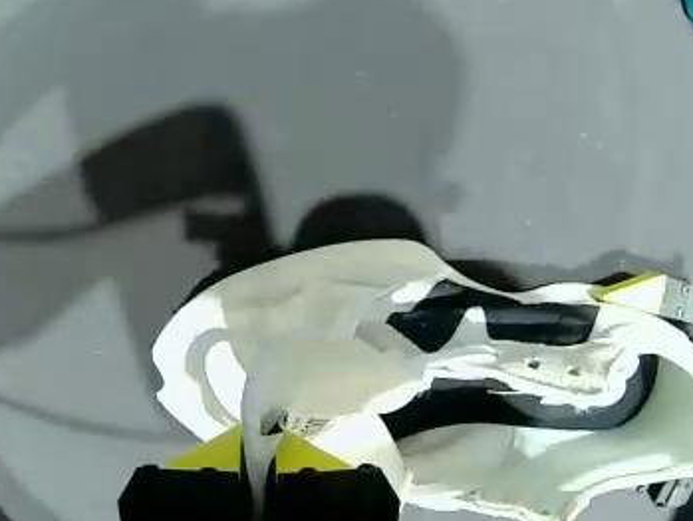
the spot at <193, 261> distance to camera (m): 0.22
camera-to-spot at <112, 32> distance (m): 0.21
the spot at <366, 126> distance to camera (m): 0.21
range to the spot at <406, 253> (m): 0.21
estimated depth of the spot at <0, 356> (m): 0.23
